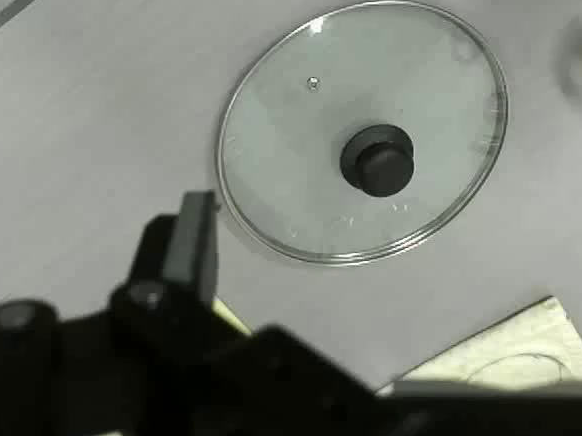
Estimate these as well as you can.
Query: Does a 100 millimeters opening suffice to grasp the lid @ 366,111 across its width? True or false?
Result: False.
